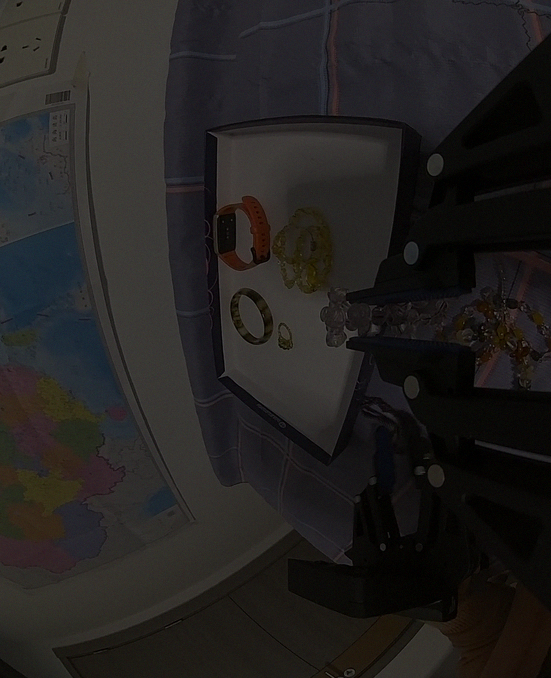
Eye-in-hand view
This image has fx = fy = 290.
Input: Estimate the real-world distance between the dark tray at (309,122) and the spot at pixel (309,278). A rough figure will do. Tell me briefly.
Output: ~13 cm
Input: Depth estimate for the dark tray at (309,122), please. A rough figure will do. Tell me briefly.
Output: I'd say 15 cm.
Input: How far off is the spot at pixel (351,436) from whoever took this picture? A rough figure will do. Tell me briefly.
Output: Close to 28 cm.
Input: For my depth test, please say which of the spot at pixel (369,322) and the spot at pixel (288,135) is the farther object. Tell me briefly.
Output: The spot at pixel (288,135) is further.
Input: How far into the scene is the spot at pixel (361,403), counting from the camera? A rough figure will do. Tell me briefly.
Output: 25 cm or so.
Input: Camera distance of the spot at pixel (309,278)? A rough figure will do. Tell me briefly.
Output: 23 cm, roughly.
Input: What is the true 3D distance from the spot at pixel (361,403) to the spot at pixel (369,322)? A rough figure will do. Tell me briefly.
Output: It's about 14 cm.
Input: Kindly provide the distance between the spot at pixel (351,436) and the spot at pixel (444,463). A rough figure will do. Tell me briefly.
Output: That's roughly 23 cm.
